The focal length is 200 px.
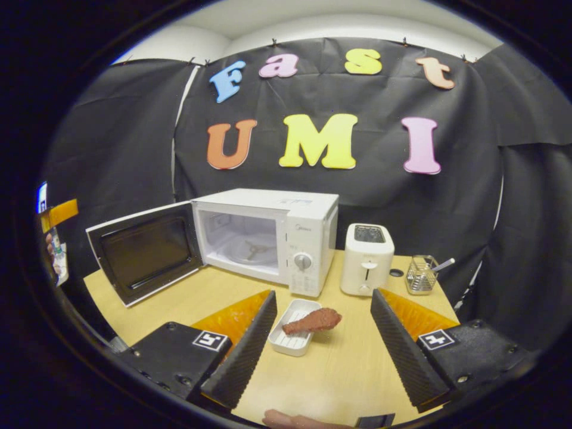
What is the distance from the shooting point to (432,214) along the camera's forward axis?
64.6 centimetres

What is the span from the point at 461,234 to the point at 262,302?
0.93 meters

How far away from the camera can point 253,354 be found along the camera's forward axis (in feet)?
0.25

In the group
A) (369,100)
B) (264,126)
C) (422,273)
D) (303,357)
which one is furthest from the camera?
(264,126)

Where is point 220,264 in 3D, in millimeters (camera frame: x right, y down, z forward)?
(-221, 185, 586)

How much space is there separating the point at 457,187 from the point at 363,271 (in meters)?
0.64

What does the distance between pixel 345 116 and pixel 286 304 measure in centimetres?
86.4

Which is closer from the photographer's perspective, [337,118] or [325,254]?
[325,254]

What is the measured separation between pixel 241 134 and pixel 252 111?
15.1 cm

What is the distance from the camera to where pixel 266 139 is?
871 mm

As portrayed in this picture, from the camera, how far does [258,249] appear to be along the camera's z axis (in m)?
0.68

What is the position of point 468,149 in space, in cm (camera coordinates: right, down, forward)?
(78.9, -34.7, 50.2)

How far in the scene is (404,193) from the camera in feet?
2.27

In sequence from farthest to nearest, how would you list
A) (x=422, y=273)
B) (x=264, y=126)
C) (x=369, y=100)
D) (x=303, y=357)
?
(x=264, y=126), (x=369, y=100), (x=422, y=273), (x=303, y=357)

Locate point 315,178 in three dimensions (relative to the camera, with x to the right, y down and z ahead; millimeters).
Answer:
(130, -185, 835)

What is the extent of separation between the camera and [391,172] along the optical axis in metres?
0.70

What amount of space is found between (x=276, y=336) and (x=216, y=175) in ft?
3.03

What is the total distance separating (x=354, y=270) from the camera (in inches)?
16.98

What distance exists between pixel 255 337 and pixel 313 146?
0.85 m

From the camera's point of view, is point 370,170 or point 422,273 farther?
point 370,170

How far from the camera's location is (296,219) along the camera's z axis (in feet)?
1.31

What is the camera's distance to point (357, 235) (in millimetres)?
501
